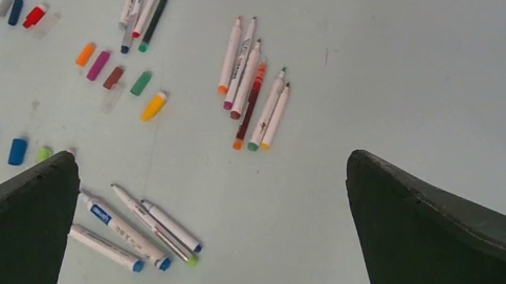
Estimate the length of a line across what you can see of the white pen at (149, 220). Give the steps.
Real size: about 13.1 cm
Edge pixels: (111, 184), (195, 263)
Apparent size = sqrt((195 - 111)^2 + (263 - 184)^2) = 115 px
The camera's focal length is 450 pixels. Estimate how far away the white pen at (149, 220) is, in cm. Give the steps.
Distance from the camera = focal length * real size / apparent size = 450 * 13.1 / 115 = 51.3 cm
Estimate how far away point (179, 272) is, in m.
0.473
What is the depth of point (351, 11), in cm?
57.3
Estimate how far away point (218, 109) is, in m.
0.543
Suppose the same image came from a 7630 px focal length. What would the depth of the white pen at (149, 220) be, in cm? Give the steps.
Distance from the camera = focal length * real size / apparent size = 7630 * 13.1 / 115 = 869.2 cm
